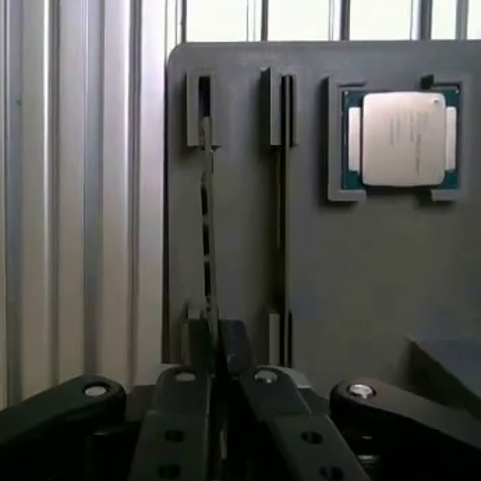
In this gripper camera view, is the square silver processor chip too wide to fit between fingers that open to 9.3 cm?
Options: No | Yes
No
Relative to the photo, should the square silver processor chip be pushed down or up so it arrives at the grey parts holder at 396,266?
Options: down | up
down
